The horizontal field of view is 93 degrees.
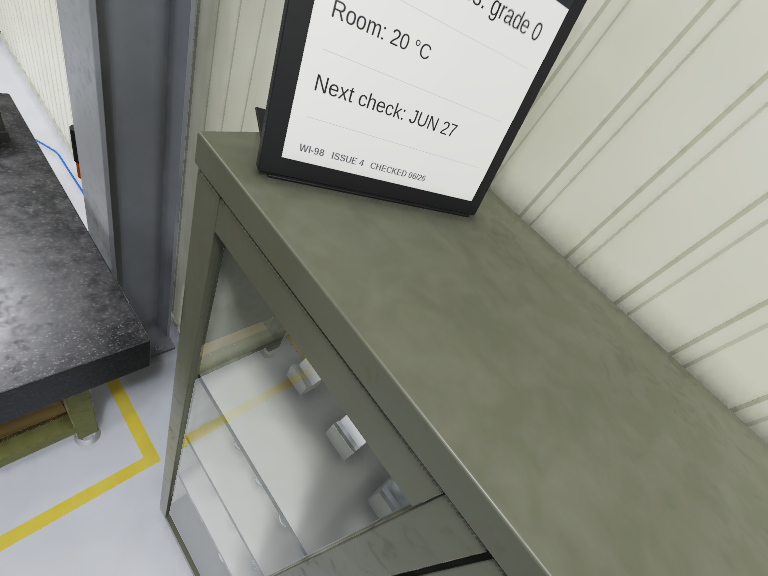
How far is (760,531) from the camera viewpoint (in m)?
0.36

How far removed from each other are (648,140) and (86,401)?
1751 mm

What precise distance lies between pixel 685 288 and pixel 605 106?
271mm

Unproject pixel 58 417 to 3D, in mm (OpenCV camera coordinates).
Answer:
(-1248, 497, 1404)

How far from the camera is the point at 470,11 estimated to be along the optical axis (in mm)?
353

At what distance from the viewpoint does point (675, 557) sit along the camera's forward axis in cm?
29.2

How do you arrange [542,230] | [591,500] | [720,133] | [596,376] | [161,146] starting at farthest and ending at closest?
[161,146] > [542,230] > [720,133] > [596,376] > [591,500]

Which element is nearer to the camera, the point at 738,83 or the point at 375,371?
the point at 375,371

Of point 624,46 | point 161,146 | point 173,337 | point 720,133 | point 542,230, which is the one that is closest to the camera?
point 720,133

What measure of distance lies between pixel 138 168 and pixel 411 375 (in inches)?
55.54

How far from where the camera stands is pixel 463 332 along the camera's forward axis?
354mm

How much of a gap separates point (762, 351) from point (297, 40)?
0.65 meters

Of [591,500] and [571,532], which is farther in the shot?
[591,500]

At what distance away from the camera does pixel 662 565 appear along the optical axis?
0.923 feet

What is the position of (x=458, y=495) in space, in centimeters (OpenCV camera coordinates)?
(5.5, 15.4, 27.2)

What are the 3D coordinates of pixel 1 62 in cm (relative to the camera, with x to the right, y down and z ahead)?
(-287.3, -169.4, 275.0)

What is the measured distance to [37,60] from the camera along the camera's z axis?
2.40m

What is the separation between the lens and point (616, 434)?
357 millimetres

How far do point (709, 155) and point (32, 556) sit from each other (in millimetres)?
2150

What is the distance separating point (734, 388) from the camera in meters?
0.49

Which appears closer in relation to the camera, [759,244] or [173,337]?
[759,244]

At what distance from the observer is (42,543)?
132.1 cm

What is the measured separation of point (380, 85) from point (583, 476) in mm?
400
